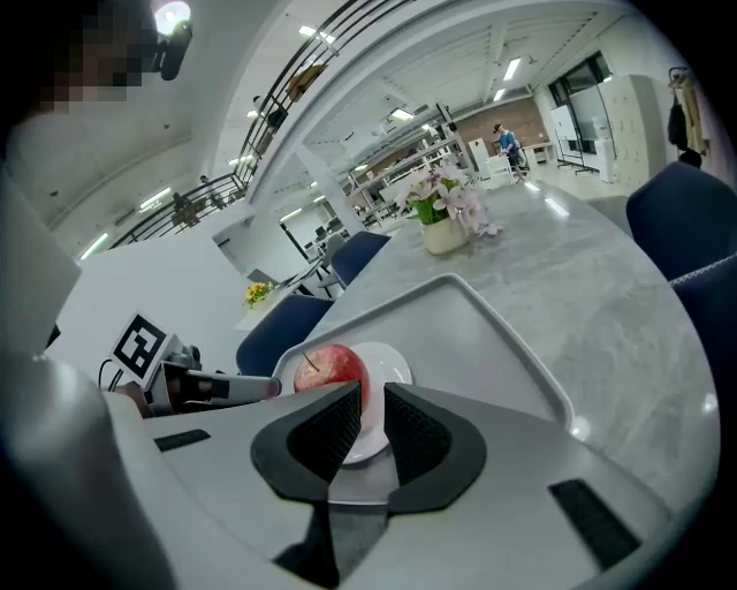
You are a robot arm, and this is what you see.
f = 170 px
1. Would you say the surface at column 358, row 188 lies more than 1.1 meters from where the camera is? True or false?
True
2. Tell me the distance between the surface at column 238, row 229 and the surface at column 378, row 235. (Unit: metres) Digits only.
5.23
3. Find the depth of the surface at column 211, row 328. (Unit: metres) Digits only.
1.92
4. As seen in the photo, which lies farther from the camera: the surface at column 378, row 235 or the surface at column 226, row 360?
surface at column 226, row 360
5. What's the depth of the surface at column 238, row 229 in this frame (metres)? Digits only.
4.05
